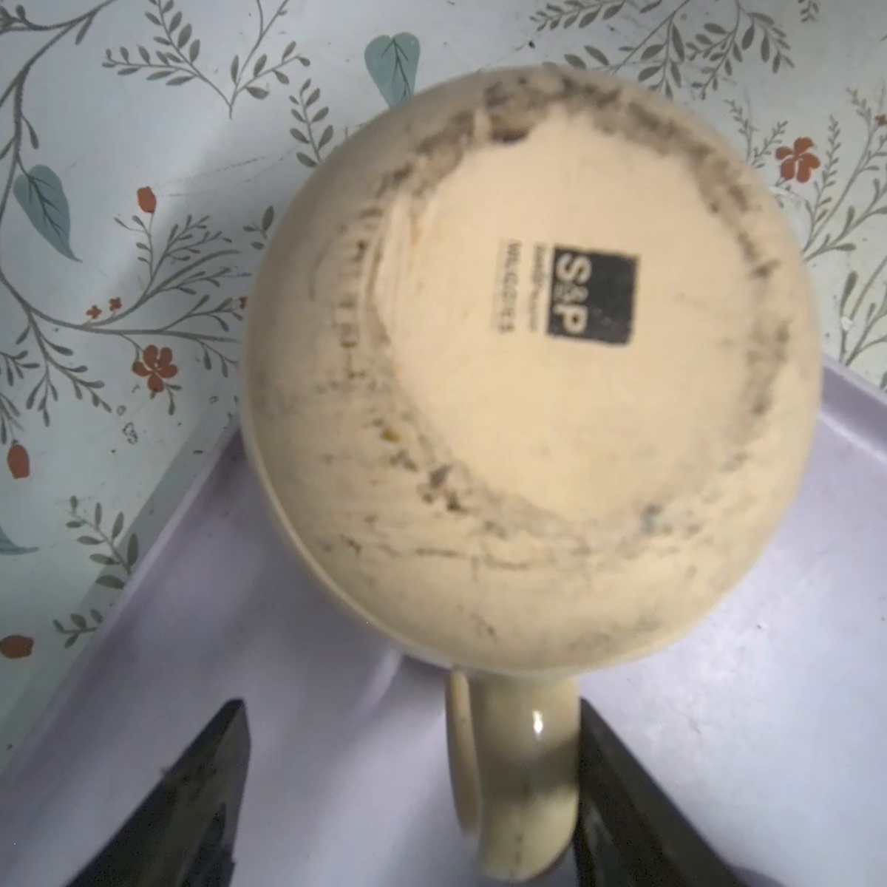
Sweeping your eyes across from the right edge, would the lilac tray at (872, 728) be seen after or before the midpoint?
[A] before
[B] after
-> A
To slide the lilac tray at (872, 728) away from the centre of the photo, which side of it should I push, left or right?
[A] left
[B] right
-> A
